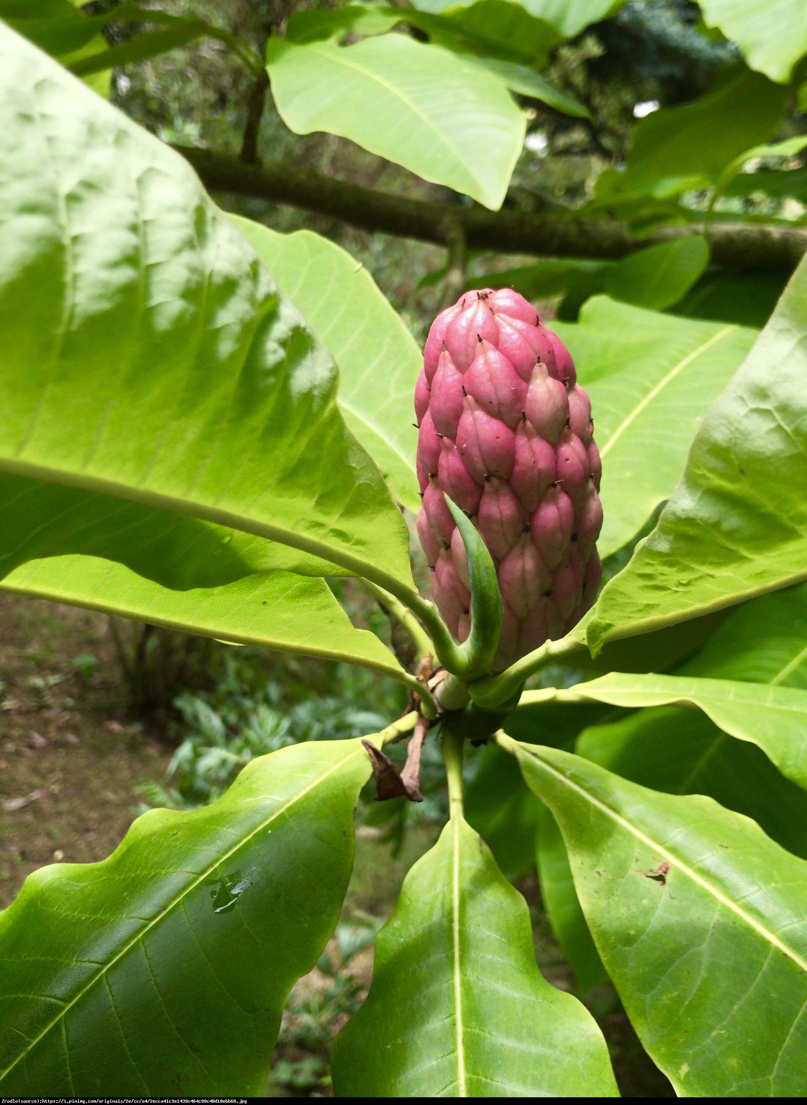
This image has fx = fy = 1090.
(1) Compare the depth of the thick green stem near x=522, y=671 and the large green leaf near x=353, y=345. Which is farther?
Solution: The large green leaf
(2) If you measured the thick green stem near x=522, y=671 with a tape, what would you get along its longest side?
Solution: Approx. 3.2 cm
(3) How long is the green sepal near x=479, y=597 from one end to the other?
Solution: Approx. 4.3 cm
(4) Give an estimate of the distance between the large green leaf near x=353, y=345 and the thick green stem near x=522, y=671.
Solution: Approx. 15.0 cm
